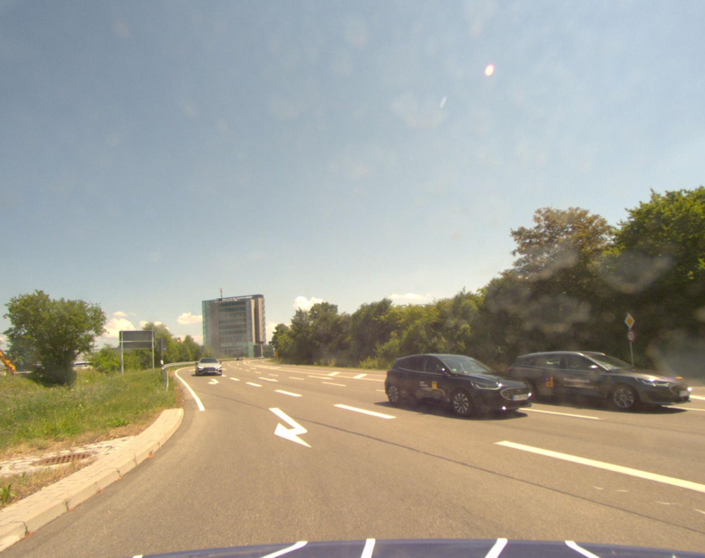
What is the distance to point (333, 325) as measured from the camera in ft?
188

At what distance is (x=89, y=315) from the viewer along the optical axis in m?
33.9

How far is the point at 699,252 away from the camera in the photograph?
18.2 metres

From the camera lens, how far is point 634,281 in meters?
19.9

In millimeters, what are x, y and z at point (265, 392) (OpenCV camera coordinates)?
(-3752, 4921, 16491)

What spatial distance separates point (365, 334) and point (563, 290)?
29.3 meters

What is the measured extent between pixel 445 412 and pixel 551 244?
17.4 meters

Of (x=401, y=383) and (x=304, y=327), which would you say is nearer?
(x=401, y=383)

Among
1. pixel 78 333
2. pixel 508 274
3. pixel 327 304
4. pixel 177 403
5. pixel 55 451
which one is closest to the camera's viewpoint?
pixel 55 451

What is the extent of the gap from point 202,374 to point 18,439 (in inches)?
927

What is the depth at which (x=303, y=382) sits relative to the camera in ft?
69.9

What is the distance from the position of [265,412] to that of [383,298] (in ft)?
122

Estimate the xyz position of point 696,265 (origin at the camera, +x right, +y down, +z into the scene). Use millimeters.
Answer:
(16102, -602, 17714)

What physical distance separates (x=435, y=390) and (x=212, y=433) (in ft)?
17.1

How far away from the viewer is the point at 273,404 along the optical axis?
12161 millimetres

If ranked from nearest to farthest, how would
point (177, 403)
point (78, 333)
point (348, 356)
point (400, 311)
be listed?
point (177, 403) < point (78, 333) < point (400, 311) < point (348, 356)

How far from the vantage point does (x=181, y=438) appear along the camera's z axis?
7.47m

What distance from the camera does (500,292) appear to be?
28.8 meters

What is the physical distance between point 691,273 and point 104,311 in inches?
1676

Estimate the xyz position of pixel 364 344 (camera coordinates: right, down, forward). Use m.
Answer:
(1.65, 8.55, 49.67)

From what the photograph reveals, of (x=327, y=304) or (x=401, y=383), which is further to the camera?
(x=327, y=304)

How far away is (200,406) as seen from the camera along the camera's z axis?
12.0 m

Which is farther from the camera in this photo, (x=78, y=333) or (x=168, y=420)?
(x=78, y=333)
